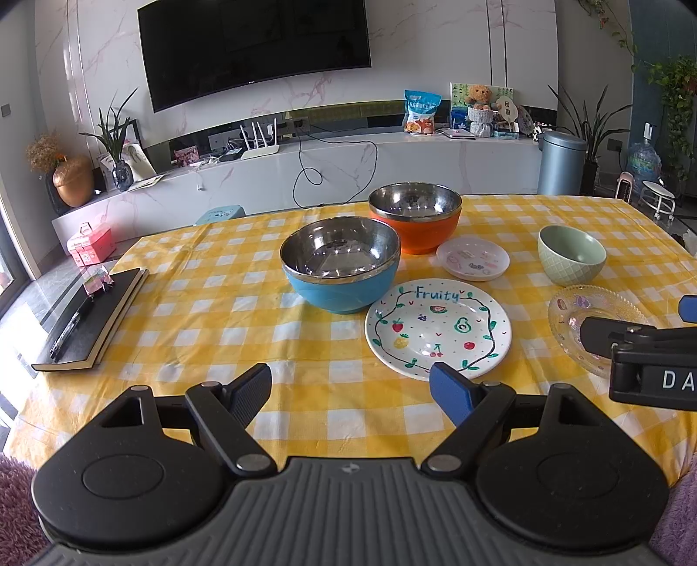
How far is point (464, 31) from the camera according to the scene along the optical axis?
1293mm

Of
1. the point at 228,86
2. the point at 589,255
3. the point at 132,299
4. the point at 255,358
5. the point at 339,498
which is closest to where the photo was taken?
the point at 339,498

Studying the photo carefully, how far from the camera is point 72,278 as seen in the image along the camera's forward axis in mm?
1471

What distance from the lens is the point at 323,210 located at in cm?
60.3

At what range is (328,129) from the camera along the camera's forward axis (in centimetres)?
169.0

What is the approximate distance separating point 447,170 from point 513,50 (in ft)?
3.08

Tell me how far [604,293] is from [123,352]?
627 millimetres

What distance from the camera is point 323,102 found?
5.182 feet

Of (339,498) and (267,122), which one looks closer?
(339,498)

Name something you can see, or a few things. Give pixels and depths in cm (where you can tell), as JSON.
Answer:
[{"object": "black notebook", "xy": [94, 318], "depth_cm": 36.6}, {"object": "small pink saucer", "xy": [473, 258], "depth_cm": 42.6}, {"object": "blue steel-lined bowl", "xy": [341, 270]}, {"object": "orange steel-lined bowl", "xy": [415, 217]}, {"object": "pale green bowl", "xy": [571, 255]}, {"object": "clear glass plate", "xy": [580, 314]}]

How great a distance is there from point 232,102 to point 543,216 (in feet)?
5.60

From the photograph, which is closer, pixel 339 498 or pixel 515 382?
pixel 339 498

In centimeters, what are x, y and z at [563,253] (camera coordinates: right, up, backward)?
(30.4, 5.5, -38.6)

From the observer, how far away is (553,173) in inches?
54.55

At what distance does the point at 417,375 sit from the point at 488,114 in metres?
1.75

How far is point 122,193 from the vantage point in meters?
1.54

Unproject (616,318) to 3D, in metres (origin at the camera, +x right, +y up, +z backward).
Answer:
(0.327, -0.032, -0.297)

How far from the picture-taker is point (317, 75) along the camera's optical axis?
4.839ft
